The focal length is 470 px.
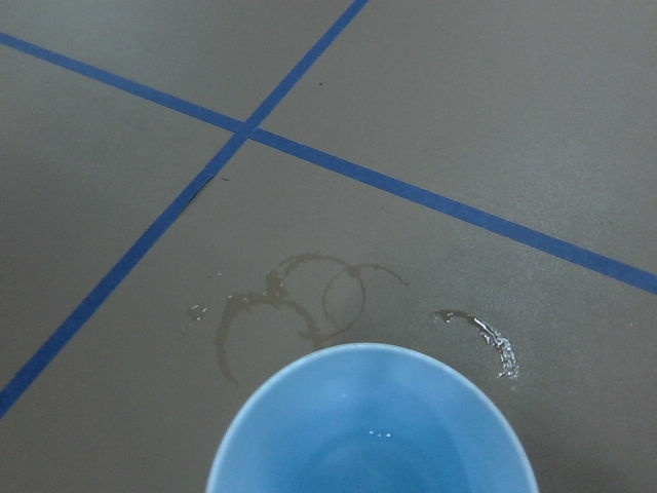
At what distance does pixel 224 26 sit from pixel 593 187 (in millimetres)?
274

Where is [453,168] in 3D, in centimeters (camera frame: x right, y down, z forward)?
(6.9, -4.2, 26.4)

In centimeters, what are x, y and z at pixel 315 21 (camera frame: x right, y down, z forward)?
(-1.0, -16.4, 34.7)

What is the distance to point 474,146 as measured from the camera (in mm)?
271

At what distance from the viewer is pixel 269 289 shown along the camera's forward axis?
9.19 inches

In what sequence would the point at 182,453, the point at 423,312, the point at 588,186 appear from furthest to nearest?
the point at 588,186
the point at 423,312
the point at 182,453

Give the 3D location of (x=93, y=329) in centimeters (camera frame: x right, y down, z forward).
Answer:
(-11.4, 4.1, 22.9)

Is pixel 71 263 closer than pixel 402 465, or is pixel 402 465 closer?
pixel 402 465

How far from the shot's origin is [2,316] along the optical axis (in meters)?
0.237

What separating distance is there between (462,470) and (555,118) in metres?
0.215

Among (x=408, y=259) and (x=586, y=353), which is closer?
(x=586, y=353)

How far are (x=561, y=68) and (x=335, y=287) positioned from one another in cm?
20.8

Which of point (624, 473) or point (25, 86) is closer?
point (624, 473)

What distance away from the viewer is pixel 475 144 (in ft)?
0.893

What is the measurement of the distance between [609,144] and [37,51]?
0.396 metres

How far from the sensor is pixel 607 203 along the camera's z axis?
0.244m

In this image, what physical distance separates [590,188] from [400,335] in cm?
13.2

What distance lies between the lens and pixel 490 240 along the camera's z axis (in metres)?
0.238

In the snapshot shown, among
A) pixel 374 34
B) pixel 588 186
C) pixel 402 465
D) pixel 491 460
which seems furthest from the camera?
pixel 374 34

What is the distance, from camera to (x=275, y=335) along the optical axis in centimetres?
22.0

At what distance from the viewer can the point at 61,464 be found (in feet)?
0.647

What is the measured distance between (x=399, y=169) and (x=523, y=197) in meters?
0.067

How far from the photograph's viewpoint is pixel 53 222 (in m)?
0.266
